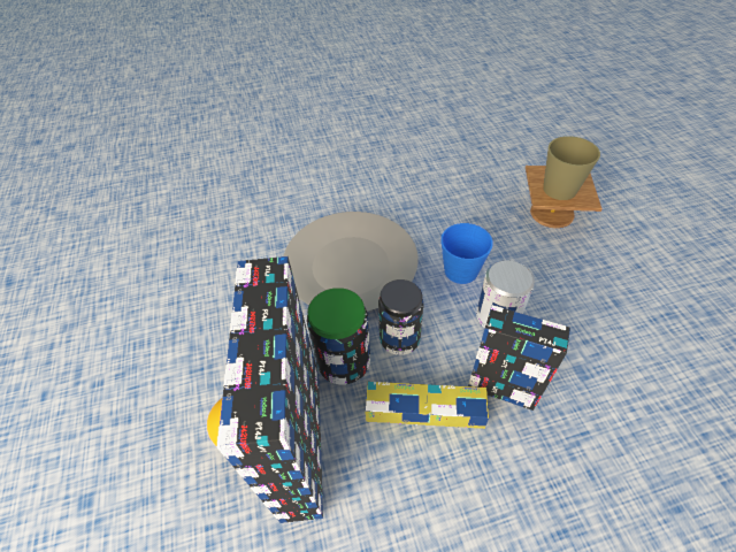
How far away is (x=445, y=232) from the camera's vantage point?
0.819 metres

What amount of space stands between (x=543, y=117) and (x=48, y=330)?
1.188 m

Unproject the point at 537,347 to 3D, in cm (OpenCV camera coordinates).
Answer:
(21.0, 8.9, 57.0)

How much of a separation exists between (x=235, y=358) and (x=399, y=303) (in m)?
0.295

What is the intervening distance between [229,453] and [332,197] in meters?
0.699

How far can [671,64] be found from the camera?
1.324m

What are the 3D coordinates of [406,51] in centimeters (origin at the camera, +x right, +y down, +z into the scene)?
(12.1, -70.4, 144.0)

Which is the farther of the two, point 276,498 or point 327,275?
point 327,275

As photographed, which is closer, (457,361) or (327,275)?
(457,361)

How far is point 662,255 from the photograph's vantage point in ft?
2.853

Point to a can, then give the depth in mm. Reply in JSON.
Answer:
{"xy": [505, 289], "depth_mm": 696}

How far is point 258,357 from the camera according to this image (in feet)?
1.425

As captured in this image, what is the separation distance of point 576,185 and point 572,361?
1.055 ft

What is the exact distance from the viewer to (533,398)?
0.661m

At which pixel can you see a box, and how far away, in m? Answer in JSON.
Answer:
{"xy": [519, 357], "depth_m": 0.599}

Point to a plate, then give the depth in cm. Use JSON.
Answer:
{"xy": [351, 255], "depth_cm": 89.4}

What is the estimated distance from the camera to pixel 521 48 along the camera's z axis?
1.421 m

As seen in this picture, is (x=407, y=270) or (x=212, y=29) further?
(x=212, y=29)

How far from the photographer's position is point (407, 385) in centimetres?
67.7

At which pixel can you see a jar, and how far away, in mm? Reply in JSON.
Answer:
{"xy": [339, 335], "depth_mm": 616}

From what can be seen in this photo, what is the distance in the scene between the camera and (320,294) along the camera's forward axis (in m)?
0.655
